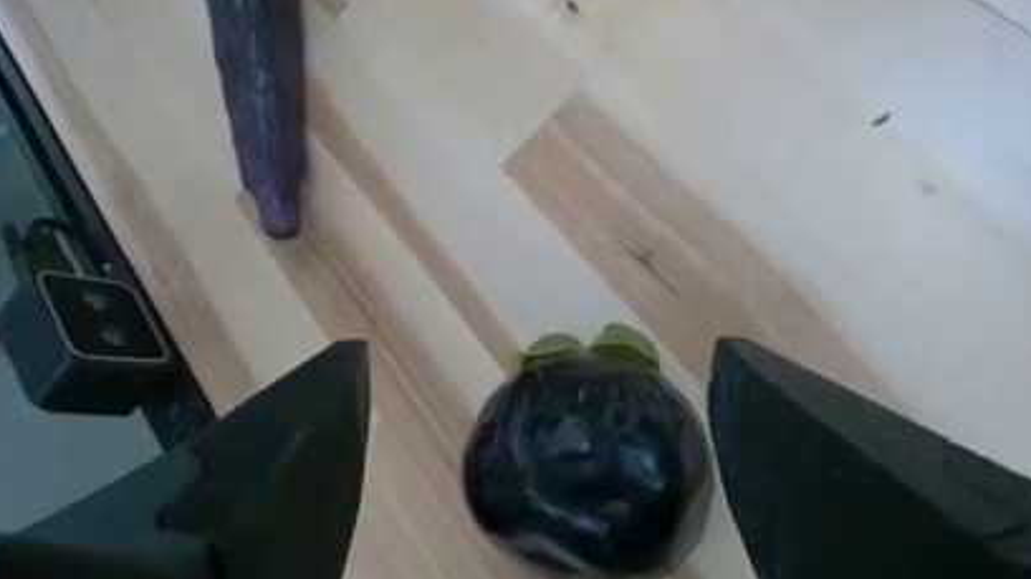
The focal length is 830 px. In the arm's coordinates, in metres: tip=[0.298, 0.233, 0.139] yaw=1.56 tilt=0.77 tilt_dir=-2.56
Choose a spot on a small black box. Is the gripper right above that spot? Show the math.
Small black box: pixel (84, 312)
Spot straight below the gripper: (752, 411)
Error right in the picture ≈ -0.219 m
Error up in the picture ≈ 0.037 m
Picture right, in the arm's axes = (cos(yaw), sin(yaw)) = (cos(1.56), sin(1.56)) = (0.011, 1.000)
Picture up, in the arm's axes = (-sin(yaw), cos(yaw)) = (-1.000, 0.011)
Move = error right × picture right + error up × picture up = -0.219 × (0.011, 1.000) + 0.037 × (-1.000, 0.011) = (-0.039, -0.219) m
Goal = tip + move = (0.298, 0.233) + (-0.039, -0.219) = (0.259, 0.014) m
Distance to move = √((-0.039)² + (-0.219)²) = 0.222 m
Lined up (within 0.02 m)? 0.222 ≥ 0.02, so no
